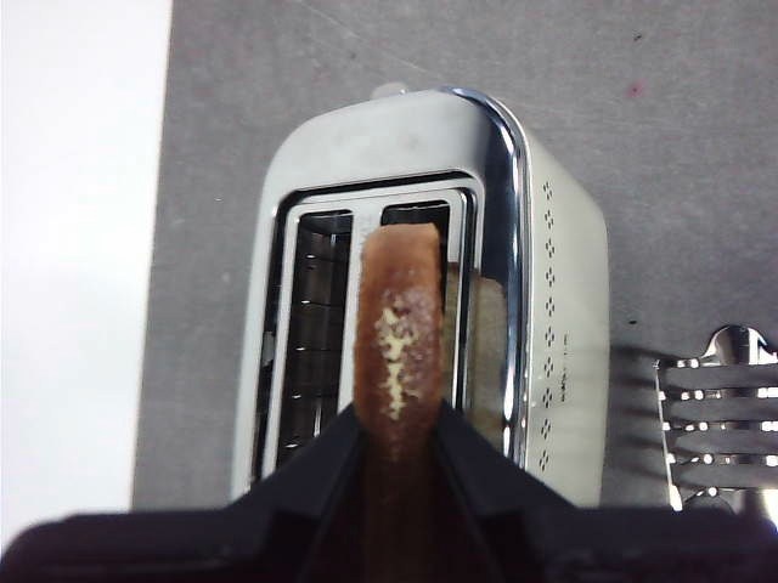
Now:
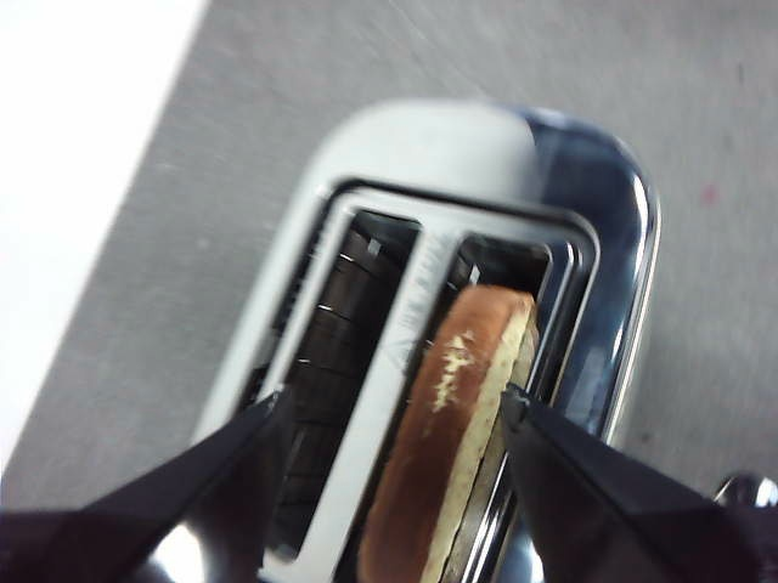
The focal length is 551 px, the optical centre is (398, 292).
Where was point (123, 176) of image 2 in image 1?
[146, 242]
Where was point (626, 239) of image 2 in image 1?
[500, 172]
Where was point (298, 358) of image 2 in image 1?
[295, 348]
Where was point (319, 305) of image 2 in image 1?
[298, 301]
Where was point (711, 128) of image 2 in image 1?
[621, 30]
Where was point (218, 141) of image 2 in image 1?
[212, 186]
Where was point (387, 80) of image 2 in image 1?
[333, 84]
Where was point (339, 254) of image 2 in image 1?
[302, 255]
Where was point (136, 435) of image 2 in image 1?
[221, 454]
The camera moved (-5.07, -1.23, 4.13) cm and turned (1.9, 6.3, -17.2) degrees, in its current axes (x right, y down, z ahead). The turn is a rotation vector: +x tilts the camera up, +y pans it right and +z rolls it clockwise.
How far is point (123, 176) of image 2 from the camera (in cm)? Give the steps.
In image 1: (146, 242)
Lens distortion: small
With the camera's turn undone = (146, 242) rotated by (-1.9, -6.3, 17.2) degrees = (96, 173)
Disparity in x = 96 - 123 = -27 px
Pixels from centre = 96 - 398 = -302 px
Depth = (focal length * move right - pixels from centre * move ahead) / disparity = (551 * (-5.07) - (-302) * 4.13) / (-27) = (-2793.57 - (-1247.26)) / (-27) = -1546.31 / (-27) = 57.3 cm
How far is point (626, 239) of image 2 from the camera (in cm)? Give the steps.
In image 1: (500, 172)
Lens distortion: small
With the camera's turn undone = (500, 172) rotated by (-1.9, -6.3, 17.2) degrees = (466, 218)
Disparity in x = 466 - 626 = -160 px
Pixels from centre = 466 - 398 = 68 px
Depth = (focal length * move right - pixels from centre * move ahead) / disparity = (551 * (-5.07) - 68 * 4.13) / (-160) = (-2793.57 - 280.84) / (-160) = -3074.41 / (-160) = 19.2 cm
